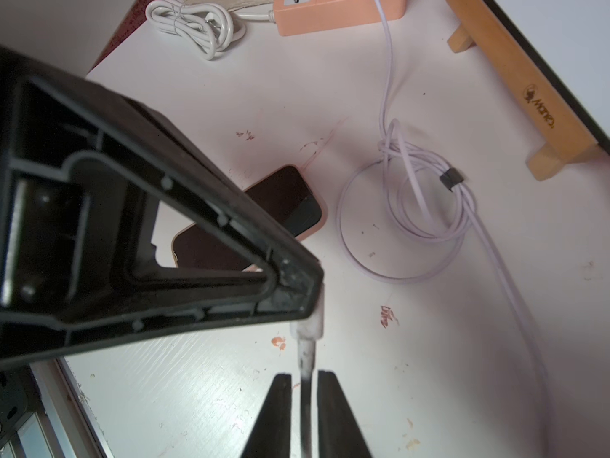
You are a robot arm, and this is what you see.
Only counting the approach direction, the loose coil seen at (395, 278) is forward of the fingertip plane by 136 millimeters.
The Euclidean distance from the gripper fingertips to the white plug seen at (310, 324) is 24 millimeters.
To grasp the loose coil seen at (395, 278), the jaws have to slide right.
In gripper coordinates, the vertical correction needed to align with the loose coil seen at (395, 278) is 55 millimeters down.
